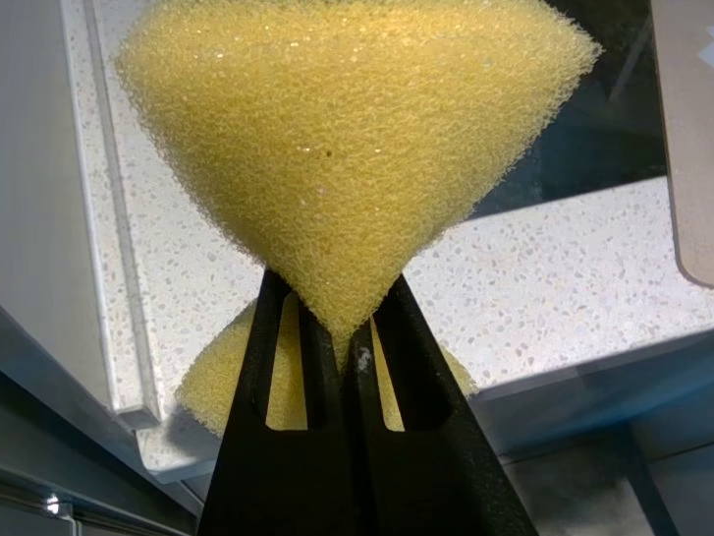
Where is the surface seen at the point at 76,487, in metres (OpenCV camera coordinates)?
(-0.145, 0.113, 0.315)

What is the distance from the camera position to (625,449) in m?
1.19

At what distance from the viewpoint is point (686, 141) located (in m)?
0.43

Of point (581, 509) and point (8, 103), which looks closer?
point (8, 103)

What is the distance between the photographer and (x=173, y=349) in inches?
13.18

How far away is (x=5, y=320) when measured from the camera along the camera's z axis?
0.16 m

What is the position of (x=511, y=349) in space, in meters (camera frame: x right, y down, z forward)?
(0.081, 0.044, 0.357)

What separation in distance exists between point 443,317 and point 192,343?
0.14 m

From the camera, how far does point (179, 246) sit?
0.36 metres

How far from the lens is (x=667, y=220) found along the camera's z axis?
0.41 metres

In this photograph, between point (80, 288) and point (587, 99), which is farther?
point (587, 99)

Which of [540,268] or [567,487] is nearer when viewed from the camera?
[540,268]

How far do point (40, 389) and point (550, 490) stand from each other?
110.3 cm

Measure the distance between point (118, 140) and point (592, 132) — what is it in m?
0.52

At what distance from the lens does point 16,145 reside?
0.687 feet

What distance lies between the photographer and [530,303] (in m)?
0.37

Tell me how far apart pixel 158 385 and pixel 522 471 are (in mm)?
986

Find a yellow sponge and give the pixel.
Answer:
(350, 124)
